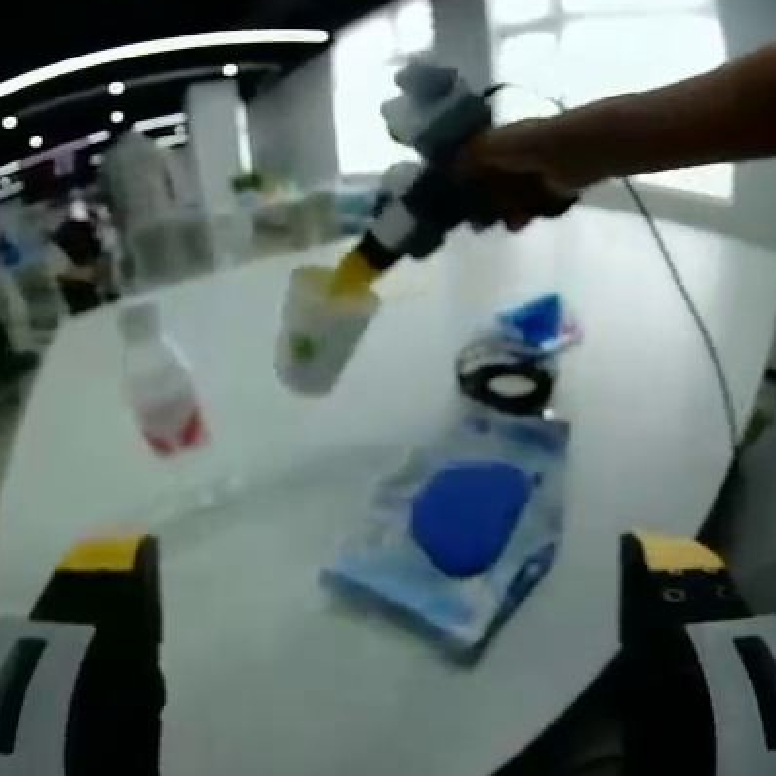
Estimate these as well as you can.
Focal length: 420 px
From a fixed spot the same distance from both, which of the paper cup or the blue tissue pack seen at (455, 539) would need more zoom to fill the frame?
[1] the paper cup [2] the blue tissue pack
[1]
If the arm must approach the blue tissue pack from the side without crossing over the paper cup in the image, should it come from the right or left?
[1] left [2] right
[2]
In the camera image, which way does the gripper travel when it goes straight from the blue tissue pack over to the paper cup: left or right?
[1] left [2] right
[1]
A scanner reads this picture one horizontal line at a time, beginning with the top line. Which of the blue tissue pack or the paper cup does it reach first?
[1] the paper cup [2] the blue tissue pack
[1]
